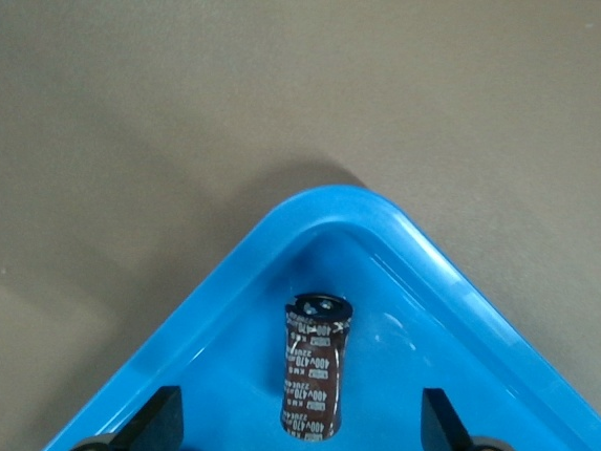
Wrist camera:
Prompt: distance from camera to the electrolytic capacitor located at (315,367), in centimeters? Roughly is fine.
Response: 17

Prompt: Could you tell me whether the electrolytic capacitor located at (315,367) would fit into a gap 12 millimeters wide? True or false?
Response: false

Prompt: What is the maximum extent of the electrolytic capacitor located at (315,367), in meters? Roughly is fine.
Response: 0.07

